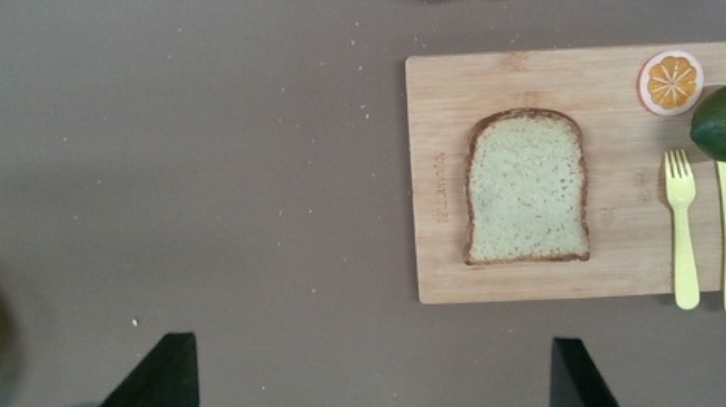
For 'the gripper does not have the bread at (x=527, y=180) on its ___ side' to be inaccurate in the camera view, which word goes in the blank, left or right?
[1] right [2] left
[1]
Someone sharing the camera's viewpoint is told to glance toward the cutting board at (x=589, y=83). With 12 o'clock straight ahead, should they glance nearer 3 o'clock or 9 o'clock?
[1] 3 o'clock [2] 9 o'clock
[1]
